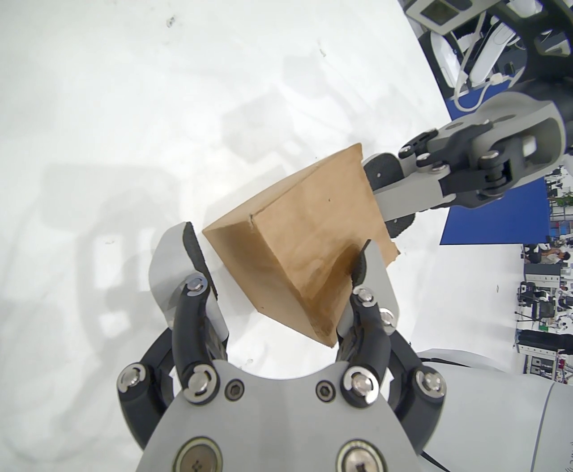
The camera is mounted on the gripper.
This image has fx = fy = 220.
Prompt: does the point at (367, 333) exceed 10 cm in distance from the camera
Response: no

Prompt: The carton located at (305, 242) closer than 7 cm to the lens?
Response: no

Prompt: Out of the point at (101, 344) and the point at (392, 152), which one is the farther away?
Response: The farther one is the point at (392, 152).

Prompt: What's the depth of the point at (96, 154) in this frame?
Response: Somewhere near 11.8 cm.

Prompt: Is it more than 10 cm from the camera to the point at (356, 112)?
Response: yes

Prompt: The point at (132, 47) is how far from the camera?
Response: It's roughly 12.8 cm from the lens.

Prompt: Kindly provide the distance between the point at (356, 112) and the carton located at (305, 242).
Response: My estimate is 23.3 cm.

Prompt: Compute the norm of the vector from the point at (101, 344) to the point at (367, 333).
Response: Looks like 14.1 cm.

